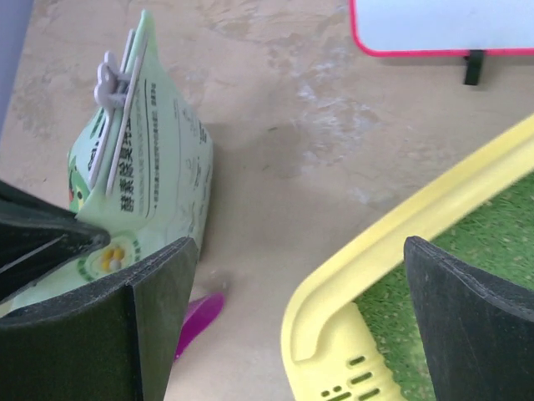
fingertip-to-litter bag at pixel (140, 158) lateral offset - 119 millimeters to the left
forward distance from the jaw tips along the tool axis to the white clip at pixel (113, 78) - 133 millimeters
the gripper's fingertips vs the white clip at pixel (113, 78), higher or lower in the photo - lower
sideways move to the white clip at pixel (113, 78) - 124 millimeters to the left
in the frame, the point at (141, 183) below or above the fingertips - above
